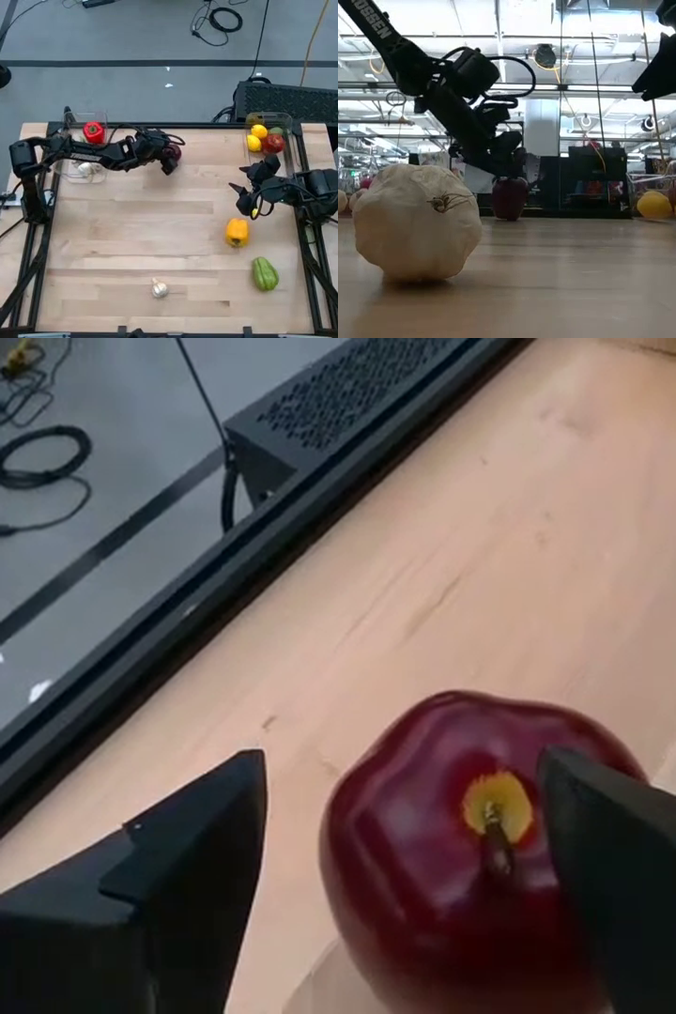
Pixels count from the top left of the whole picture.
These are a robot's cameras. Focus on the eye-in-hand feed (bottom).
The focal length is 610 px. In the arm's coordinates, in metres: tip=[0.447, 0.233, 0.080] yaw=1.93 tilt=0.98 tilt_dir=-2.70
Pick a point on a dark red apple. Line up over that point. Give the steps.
Dark red apple: at (436, 874)
Where the gripper would land: (403, 799)
Error right in the picture: about 0.005 m
Error up in the picture: about -0.014 m
Picture right, in the arm's axes = (cos(yaw), sin(yaw)) = (cos(1.93), sin(1.93)) = (-0.352, 0.936)
Picture up, in the arm's axes = (-sin(yaw), cos(yaw)) = (-0.936, -0.352)
Move = error right * picture right + error up * picture up = 0.005 * (-0.352, 0.936) + (-0.014) * (-0.936, -0.352) = (0.011, 0.010) m
Target = tip + move = (0.447, 0.233) + (0.011, 0.010) = (0.458, 0.243) m
Length of the move = sqrt(0.011^2 + 0.010^2) = 0.015 m
Lined up before the move (within 0.02 m)? 0.015 < 0.02, so yes
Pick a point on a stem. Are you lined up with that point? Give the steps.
Stem: at (496, 830)
Where the gripper would land: (403, 799)
Error right in the picture: about 0.016 m
Error up in the picture: about -0.008 m
Picture right, in the arm's axes = (cos(yaw), sin(yaw)) = (cos(1.93), sin(1.93)) = (-0.352, 0.936)
Picture up, in the arm's axes = (-sin(yaw), cos(yaw)) = (-0.936, -0.352)
Move = error right * picture right + error up * picture up = 0.016 * (-0.352, 0.936) + (-0.008) * (-0.936, -0.352) = (0.002, 0.018) m
Target = tip + move = (0.447, 0.233) + (0.002, 0.018) = (0.449, 0.251) m
Length of the move = sqrt(0.002^2 + 0.018^2) = 0.018 m
Lined up (within 0.02 m)? 0.018 < 0.02, so yes
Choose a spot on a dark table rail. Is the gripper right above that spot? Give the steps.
Dark table rail: at (117, 676)
Where the gripper would land: (403, 799)
Error right in the picture: about -0.099 m
Error up in the picture: about 0.078 m
Picture right, in the arm's axes = (cos(yaw), sin(yaw)) = (cos(1.93), sin(1.93)) = (-0.352, 0.936)
Picture up, in the arm's axes = (-sin(yaw), cos(yaw)) = (-0.936, -0.352)
Move = error right * picture right + error up * picture up = -0.099 * (-0.352, 0.936) + 0.078 * (-0.936, -0.352) = (-0.038, -0.120) m
Target = tip + move = (0.447, 0.233) + (-0.038, -0.120) = (0.409, 0.113) m
Length of the move = sqrt((-0.038)^2 + (-0.120)^2) = 0.126 m
Lined up (within 0.02 m)? 0.126 >= 0.02, so no
